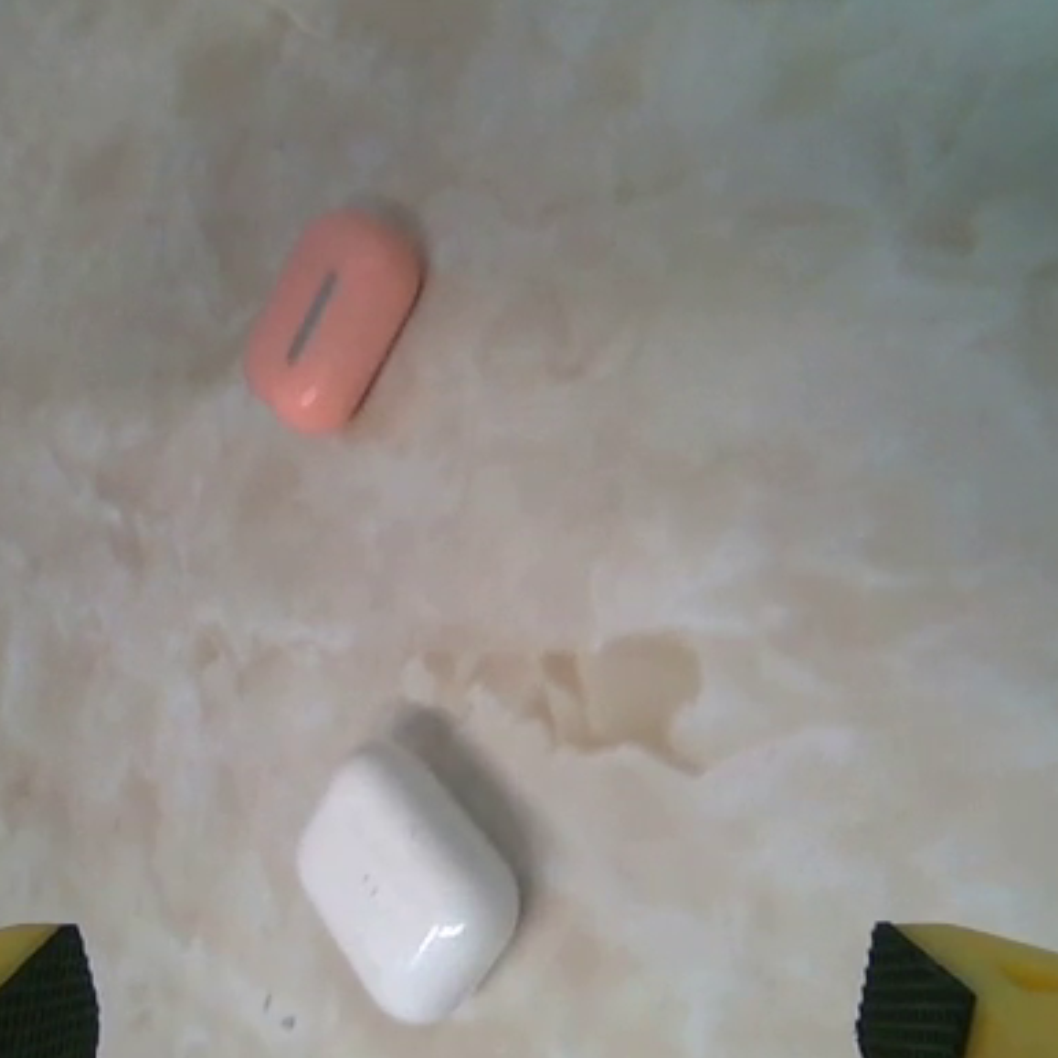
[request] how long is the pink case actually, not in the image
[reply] close to 59 millimeters
